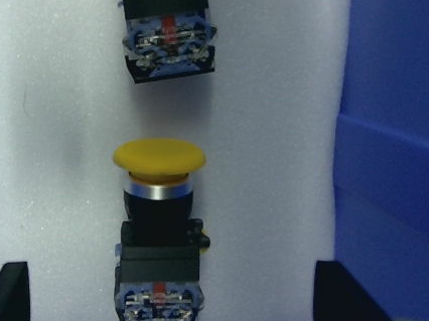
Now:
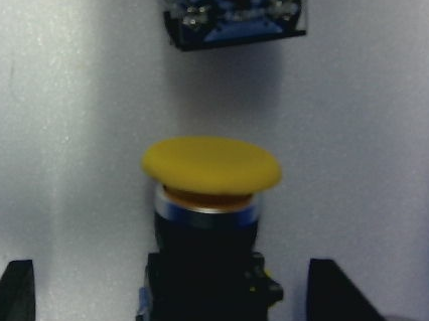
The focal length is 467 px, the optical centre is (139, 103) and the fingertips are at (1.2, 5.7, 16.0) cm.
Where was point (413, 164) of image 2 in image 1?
[310, 154]
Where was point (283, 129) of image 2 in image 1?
[215, 131]
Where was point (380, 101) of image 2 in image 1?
[282, 110]
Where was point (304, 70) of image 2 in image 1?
[228, 91]
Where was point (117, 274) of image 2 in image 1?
[101, 237]
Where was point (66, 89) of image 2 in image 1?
[63, 107]
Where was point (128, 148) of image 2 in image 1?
[107, 147]
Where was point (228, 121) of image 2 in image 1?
[176, 127]
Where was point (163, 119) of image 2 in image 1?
[130, 127]
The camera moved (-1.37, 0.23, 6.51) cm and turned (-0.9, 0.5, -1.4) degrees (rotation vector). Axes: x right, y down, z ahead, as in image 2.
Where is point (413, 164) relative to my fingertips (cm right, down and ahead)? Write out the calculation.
Same point in image 1: (310, 154)
Lens distortion: small
Without the rotation = (310, 154) rotated by (0.9, -0.5, 1.4) degrees = (304, 151)
Disparity in x = 304 - 413 = -109 px
Pixels from centre = 304 - 139 = 165 px
Depth = (focal length × move right - pixels from centre × move ahead) / disparity = (467 × (-1.37) - 165 × 6.51) / (-109) = (-639.79 - 1074.15) / (-109) = -1713.94 / (-109) = 15.7 cm
Right of the camera = (x - centre x) × depth / focal length = (413 - 139) × 15.7 / 467 = 9.2 cm
Down from the camera = (y - centre y) × depth / focal length = (164 - 103) × 15.7 / 467 = 2.1 cm
Offset = (right, down, depth) - fingertips = (9.2, 2.1, 15.7) - (1.2, 5.7, 16.0) = (8.0, -3.6, -0.3) cm
Would closing now pinch that exact spot? no
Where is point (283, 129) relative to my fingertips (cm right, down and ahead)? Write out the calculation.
Same point in image 1: (215, 131)
Lens distortion: small
Without the rotation = (215, 131) rotated by (0.9, -0.5, 1.4) degrees = (210, 125)
Disparity in x = 210 - 283 = -73 px
Pixels from centre = 210 - 139 = 71 px
Depth = (focal length × move right - pixels from centre × move ahead) / disparity = (467 × (-1.37) - 71 × 6.51) / (-73) = (-639.79 - 462.21) / (-73) = -1102 / (-73) = 15.1 cm
Right of the camera = (x - centre x) × depth / focal length = (283 - 139) × 15.1 / 467 = 4.7 cm
Down from the camera = (y - centre y) × depth / focal length = (129 - 103) × 15.1 / 467 = 0.8 cm
Offset = (right, down, depth) - fingertips = (4.7, 0.8, 15.1) - (1.2, 5.7, 16.0) = (3.5, -4.9, -0.9) cm
Would closing now pinch that exact spot? no
